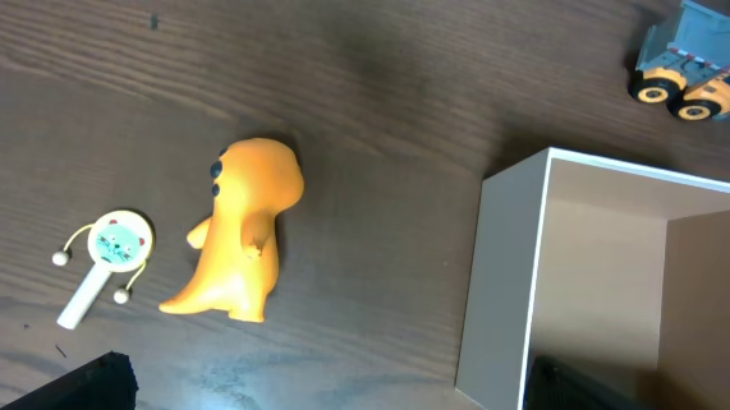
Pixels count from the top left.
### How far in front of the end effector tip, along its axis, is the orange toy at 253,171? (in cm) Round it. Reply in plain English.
22 centimetres in the pointing direction.

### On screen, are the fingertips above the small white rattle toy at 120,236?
No.

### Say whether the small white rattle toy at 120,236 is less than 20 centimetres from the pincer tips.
No

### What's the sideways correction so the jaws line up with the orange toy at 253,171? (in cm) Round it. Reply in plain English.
5 centimetres to the left, more or less.

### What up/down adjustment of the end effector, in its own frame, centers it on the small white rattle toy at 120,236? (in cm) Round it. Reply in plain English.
Go 8 centimetres down.

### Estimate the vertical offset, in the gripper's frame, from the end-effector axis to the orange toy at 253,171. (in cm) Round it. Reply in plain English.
Go 2 centimetres down.

